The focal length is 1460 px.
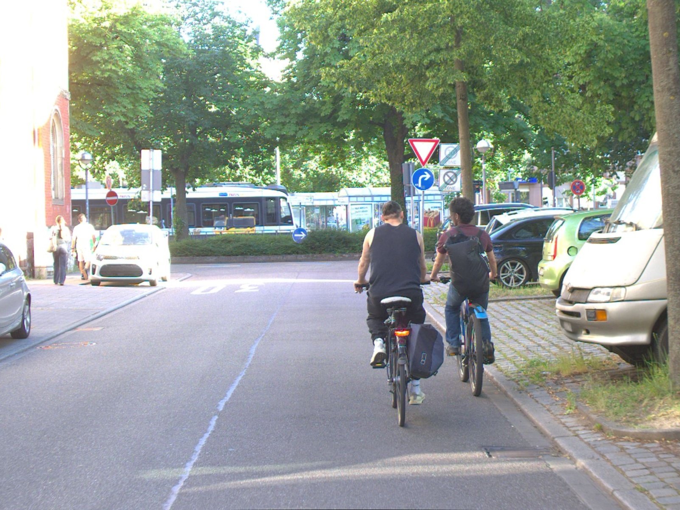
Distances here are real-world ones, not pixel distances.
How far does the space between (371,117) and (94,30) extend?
13.3m

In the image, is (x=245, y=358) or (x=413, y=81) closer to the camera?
(x=245, y=358)

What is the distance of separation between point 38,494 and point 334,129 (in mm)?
45406

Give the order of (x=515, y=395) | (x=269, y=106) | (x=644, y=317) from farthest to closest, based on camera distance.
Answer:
(x=269, y=106) → (x=515, y=395) → (x=644, y=317)

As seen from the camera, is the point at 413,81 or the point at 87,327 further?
the point at 413,81

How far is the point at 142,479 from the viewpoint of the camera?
8969mm

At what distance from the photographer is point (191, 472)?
928 centimetres

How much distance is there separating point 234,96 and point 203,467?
152ft

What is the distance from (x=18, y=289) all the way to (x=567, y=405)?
911 centimetres

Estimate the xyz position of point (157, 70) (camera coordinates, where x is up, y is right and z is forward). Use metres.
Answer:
(6.02, -6.01, 47.86)

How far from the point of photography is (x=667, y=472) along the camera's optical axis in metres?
8.86

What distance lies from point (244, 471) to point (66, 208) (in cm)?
3254

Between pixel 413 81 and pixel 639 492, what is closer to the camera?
pixel 639 492

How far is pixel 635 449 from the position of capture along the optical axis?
9692mm

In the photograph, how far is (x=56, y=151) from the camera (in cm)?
3983

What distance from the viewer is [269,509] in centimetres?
804

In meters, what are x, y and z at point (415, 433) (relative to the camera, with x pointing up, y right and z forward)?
(-1.32, 0.56, 10.84)

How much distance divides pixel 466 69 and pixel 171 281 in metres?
13.9

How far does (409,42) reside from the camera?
2394cm

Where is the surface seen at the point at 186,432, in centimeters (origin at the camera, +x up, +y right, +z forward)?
(-132, -116, 1098)

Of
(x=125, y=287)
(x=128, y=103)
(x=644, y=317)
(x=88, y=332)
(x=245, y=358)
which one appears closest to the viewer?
(x=644, y=317)

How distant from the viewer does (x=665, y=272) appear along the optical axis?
12146 millimetres

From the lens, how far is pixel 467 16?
22.8m
